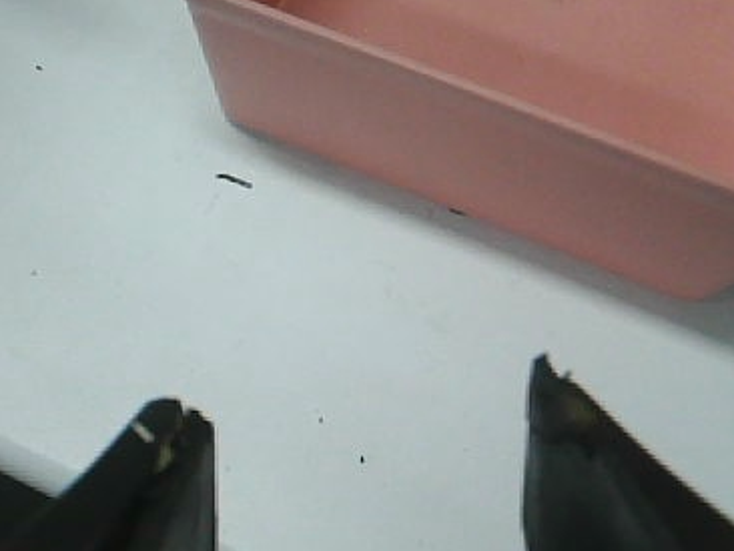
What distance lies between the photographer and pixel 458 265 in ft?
1.316

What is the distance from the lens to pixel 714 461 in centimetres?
37.8

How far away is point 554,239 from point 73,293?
0.190 m

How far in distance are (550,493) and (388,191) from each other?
313 millimetres

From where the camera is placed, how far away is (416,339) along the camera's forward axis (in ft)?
1.273

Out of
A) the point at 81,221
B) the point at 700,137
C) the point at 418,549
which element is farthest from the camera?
the point at 700,137

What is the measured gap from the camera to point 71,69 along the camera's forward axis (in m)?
0.424

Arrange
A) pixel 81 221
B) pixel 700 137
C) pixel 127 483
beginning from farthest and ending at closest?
pixel 700 137 > pixel 81 221 > pixel 127 483

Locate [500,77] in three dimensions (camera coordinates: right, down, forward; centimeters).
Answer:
(5.9, -8.8, 43.4)

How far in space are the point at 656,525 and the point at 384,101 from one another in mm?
274

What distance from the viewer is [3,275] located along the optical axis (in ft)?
1.267

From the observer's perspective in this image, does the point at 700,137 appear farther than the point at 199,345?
Yes

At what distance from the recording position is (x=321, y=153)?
0.408 metres

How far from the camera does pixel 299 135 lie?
399mm

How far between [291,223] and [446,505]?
12.6cm

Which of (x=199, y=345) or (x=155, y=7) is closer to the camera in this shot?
(x=199, y=345)

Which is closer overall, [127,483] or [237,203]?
[127,483]

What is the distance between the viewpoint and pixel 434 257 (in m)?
0.402

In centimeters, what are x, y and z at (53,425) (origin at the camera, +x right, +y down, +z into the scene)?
(-11.5, 5.5, 36.6)

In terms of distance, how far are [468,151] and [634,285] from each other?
98 millimetres

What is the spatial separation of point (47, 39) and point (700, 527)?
40.5cm

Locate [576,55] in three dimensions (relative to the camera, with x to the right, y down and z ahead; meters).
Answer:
(0.094, -0.099, 0.441)

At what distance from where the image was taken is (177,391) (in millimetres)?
374
